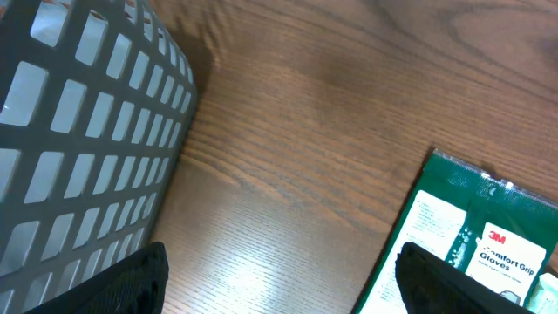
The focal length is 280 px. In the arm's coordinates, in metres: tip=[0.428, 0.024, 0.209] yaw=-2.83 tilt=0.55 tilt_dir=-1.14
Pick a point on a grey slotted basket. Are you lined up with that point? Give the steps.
Grey slotted basket: pixel (99, 96)
Where the gripper would land: (293, 205)
Gap right in the image ~ -0.104 m
Gap up in the image ~ 0.072 m
Image right, in the arm's axes = (cos(yaw), sin(yaw)) = (cos(-2.83), sin(-2.83)) = (-0.952, -0.307)
Image up, in the arm's axes = (-sin(yaw), cos(yaw)) = (0.307, -0.952)
Move = gap right * image right + gap up * image up = -0.104 * (-0.952, -0.307) + 0.072 * (0.307, -0.952) = (0.121, -0.037) m
Target = tip + move = (0.428, 0.024) + (0.121, -0.037) = (0.549, -0.013) m
Distance to move = sqrt(0.121**2 + (-0.037)**2) = 0.127 m
Lined up (within 0.02 m)? 0.127 >= 0.02, so no
